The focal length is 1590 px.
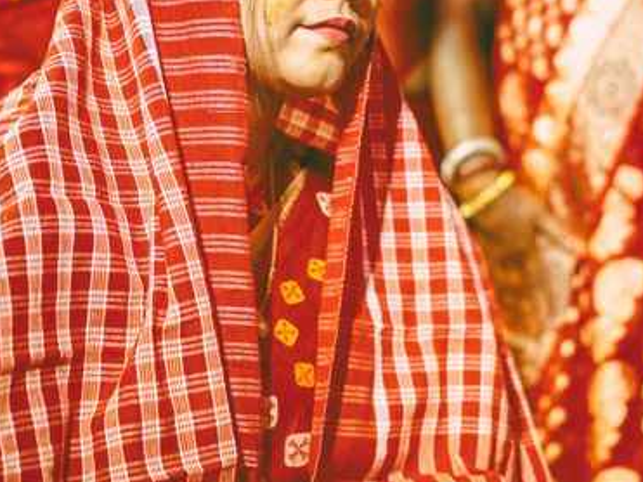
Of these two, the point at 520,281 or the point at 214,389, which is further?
the point at 520,281

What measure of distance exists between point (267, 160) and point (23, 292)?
0.37m

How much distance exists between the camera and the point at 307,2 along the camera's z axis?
6.08 feet

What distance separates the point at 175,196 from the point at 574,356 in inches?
24.8

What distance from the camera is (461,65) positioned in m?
2.17

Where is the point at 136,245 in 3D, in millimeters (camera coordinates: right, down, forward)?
(-201, 4, 1783)

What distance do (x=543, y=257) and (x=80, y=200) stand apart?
0.68 metres

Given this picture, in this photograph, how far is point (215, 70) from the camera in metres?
1.82

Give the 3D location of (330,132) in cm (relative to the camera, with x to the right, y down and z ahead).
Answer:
(1, -13, 197)

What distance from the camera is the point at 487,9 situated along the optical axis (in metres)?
2.19

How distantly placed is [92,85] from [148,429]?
1.29 ft

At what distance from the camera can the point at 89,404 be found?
1.73m

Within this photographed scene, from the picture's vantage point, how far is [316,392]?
1871 millimetres

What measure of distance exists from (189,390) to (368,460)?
26 centimetres

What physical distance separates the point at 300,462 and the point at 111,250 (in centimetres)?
33

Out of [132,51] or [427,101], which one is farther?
[427,101]

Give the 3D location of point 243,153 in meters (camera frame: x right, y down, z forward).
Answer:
(-0.09, -0.10, 1.80)

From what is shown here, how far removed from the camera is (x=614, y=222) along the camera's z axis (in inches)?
83.2

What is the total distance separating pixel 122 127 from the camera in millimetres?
1816

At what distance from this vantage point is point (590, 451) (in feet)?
6.84

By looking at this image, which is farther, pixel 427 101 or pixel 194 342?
pixel 427 101
